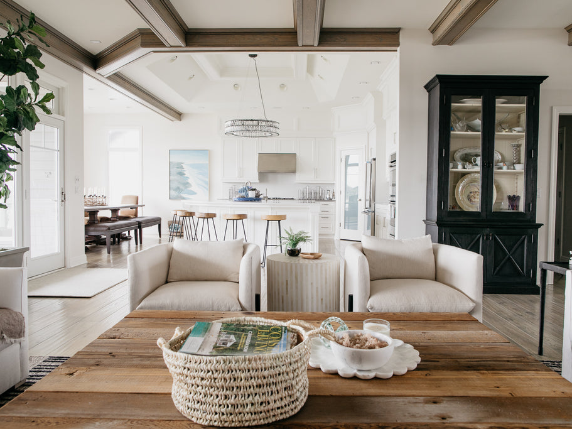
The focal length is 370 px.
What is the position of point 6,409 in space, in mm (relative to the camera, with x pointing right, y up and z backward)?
(-705, -491, -936)

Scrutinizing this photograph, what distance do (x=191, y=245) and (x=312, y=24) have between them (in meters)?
2.76

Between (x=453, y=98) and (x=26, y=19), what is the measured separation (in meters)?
4.84

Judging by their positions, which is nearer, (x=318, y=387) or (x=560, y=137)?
(x=318, y=387)

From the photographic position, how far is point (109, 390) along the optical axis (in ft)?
3.35

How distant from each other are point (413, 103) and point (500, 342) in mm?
3695

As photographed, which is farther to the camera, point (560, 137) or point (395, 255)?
point (560, 137)

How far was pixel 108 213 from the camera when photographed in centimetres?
946

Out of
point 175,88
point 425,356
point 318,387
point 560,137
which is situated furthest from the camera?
point 175,88

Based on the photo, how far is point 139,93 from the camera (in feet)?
23.2

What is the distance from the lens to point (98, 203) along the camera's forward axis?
750 centimetres

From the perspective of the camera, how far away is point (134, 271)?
2306mm

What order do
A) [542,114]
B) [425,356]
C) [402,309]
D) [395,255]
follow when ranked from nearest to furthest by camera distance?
[425,356]
[402,309]
[395,255]
[542,114]

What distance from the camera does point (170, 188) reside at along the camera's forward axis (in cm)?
949

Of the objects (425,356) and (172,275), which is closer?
(425,356)

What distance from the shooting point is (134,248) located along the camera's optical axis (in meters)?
7.27

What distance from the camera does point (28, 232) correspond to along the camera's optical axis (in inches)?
178

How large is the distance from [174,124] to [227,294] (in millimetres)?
8008

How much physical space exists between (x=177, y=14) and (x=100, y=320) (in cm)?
332

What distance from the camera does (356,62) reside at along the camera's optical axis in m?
5.52

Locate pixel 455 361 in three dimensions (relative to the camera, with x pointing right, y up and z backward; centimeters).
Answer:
(57, -49, -124)

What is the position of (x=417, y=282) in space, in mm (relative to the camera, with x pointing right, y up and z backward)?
(938, -483, -2641)

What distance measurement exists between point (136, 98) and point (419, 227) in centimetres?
567
